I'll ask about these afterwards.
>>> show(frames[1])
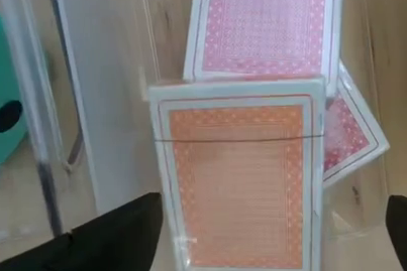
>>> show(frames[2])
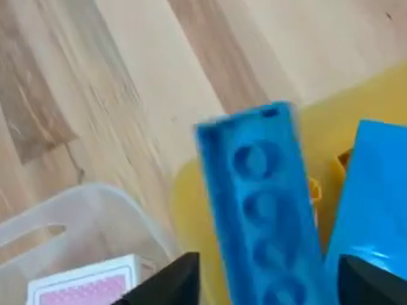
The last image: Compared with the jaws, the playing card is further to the left in the image.
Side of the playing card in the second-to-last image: right.
